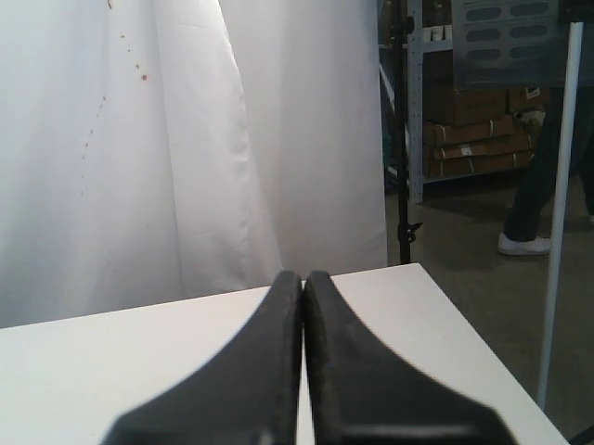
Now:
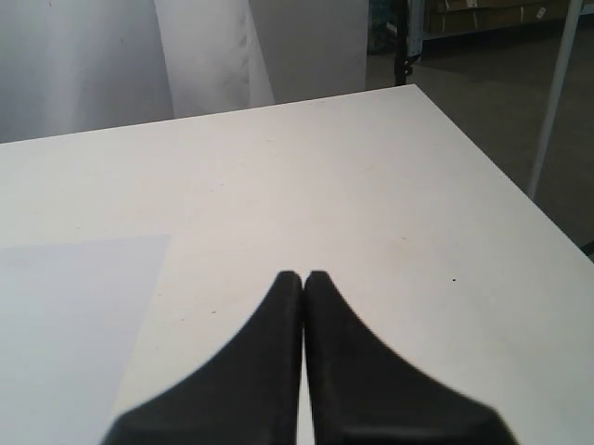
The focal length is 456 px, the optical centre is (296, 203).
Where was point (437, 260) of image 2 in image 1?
out of view
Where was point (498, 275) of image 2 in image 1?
out of view
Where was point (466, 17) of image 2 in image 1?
[462, 163]
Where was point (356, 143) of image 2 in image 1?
hidden
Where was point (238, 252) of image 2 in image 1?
out of view
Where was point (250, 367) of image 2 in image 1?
on the gripper
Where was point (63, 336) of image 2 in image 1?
out of view
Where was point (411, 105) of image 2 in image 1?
[416, 288]
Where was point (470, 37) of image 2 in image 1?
[467, 180]
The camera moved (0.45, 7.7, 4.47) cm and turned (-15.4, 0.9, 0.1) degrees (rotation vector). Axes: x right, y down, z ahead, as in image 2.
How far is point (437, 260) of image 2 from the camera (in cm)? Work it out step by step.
Same point in image 1: out of view, so can't triangulate
Depth ≈ 37.2 cm
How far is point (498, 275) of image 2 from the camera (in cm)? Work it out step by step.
Same point in image 1: out of view, so can't triangulate
Depth ≈ 35.3 cm
